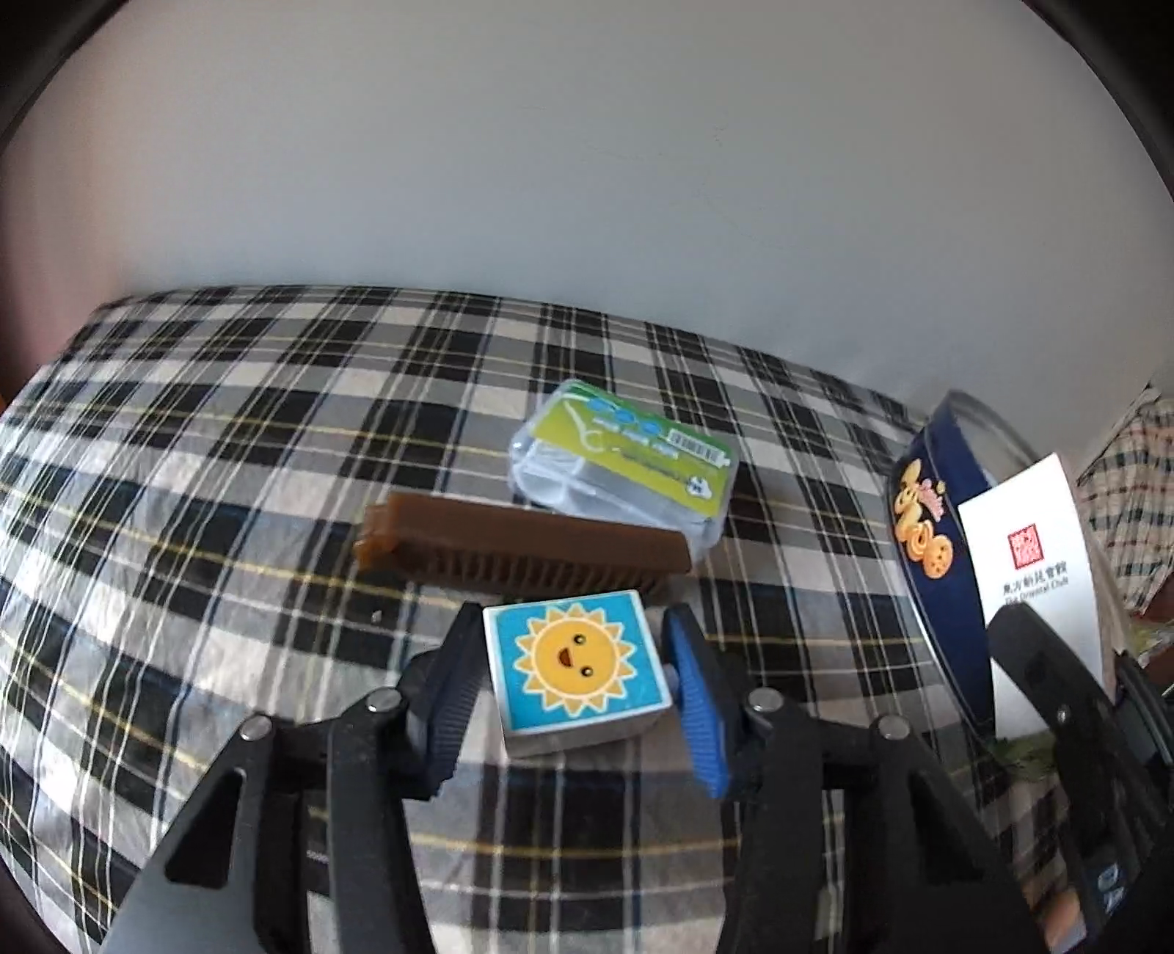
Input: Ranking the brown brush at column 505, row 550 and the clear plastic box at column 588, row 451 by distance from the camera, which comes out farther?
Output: The clear plastic box.
